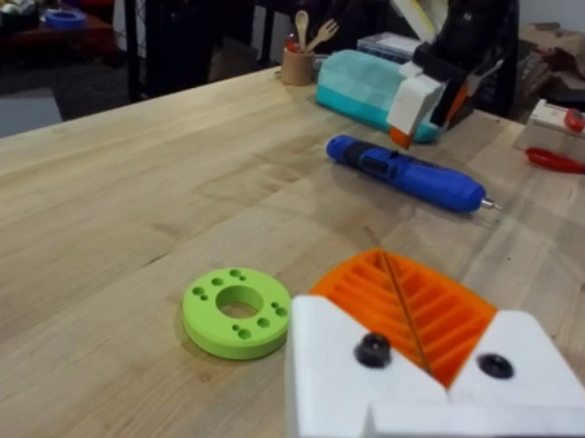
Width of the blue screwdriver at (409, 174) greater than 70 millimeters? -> No.
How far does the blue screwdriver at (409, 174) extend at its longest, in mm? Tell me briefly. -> Best guess, 196 millimeters.
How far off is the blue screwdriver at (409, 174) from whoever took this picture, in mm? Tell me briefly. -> Close to 547 millimeters.
